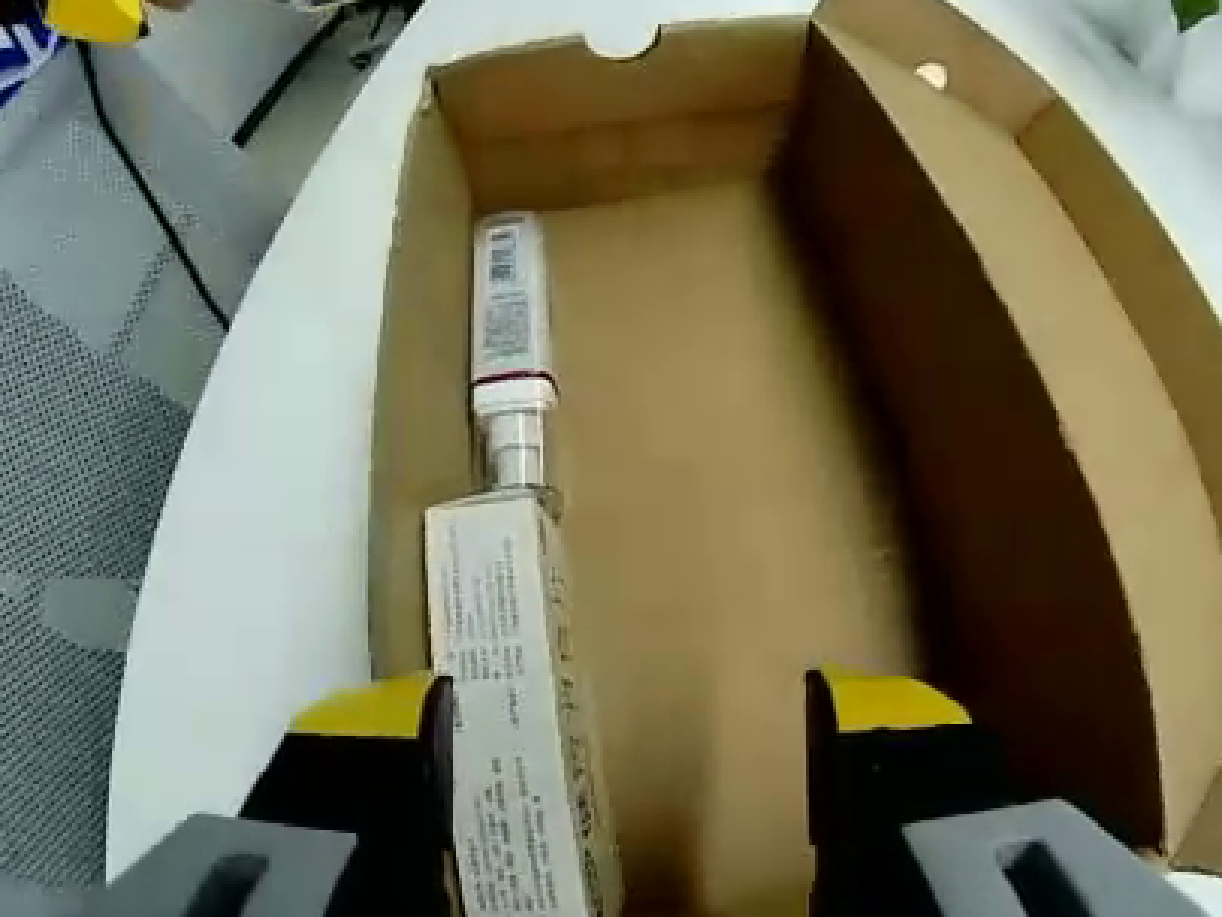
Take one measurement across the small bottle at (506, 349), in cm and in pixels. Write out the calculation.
True size ~ 2.6 cm
Endpoints: (472, 349), (550, 349)
Size in the image = 550 - 472 = 78 px
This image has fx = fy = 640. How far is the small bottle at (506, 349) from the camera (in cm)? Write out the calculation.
Distance = focal length * true size / size in the image = 640 * 2.6 / 78 = 21.3 cm
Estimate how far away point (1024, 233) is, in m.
0.18
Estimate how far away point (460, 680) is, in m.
0.13
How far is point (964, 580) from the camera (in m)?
0.17
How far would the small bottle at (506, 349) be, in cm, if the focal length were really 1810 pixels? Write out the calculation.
Distance = focal length * true size / size in the image = 1810 * 2.6 / 78 = 60.3 cm
